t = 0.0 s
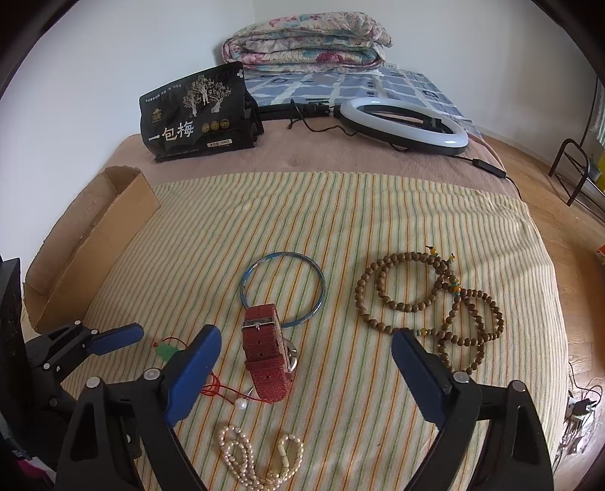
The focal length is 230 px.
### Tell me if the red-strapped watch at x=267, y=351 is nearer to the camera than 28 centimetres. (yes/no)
yes

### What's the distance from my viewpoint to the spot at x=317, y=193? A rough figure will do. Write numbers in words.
twenty-six centimetres

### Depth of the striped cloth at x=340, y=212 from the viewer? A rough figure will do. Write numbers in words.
twenty-three centimetres

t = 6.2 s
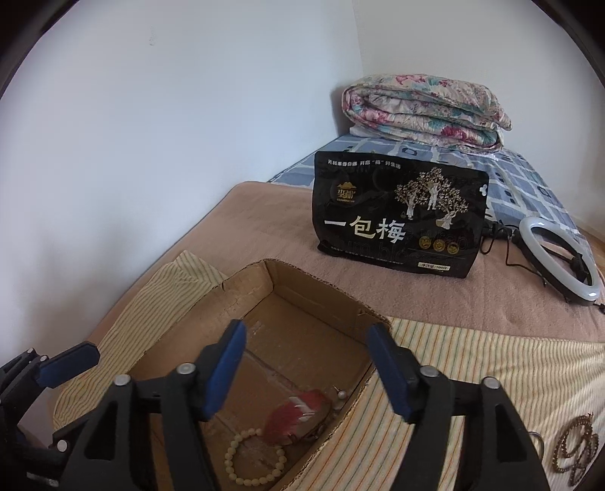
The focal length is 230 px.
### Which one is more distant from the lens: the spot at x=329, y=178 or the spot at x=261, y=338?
the spot at x=329, y=178

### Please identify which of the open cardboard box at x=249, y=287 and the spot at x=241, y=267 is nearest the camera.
the open cardboard box at x=249, y=287

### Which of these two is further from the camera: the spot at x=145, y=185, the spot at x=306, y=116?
the spot at x=306, y=116

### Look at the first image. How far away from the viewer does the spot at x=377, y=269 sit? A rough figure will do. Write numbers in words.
nineteen centimetres

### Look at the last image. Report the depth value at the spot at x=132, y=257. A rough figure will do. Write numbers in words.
thirty-six centimetres

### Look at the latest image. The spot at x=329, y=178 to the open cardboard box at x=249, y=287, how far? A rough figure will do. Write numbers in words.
eighteen centimetres

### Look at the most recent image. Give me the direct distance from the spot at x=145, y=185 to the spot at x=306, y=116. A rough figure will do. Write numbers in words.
sixty-two centimetres

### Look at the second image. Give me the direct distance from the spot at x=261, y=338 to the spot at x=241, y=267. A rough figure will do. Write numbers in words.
fourteen centimetres

